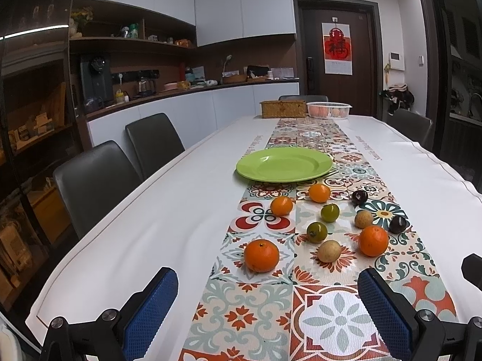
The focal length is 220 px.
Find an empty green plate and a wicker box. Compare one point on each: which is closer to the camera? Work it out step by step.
Empty green plate: pixel (285, 165), depth ≈ 51.2 cm
Wicker box: pixel (283, 108), depth ≈ 114.5 cm
Depths: 51.2 < 114.5
Closer: empty green plate
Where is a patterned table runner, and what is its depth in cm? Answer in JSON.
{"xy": [338, 325], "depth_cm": 18.0}
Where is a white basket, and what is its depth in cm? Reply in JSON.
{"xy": [329, 110], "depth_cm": 106.3}
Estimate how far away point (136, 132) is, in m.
0.959
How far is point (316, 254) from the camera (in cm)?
26.5
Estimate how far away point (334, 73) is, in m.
2.126
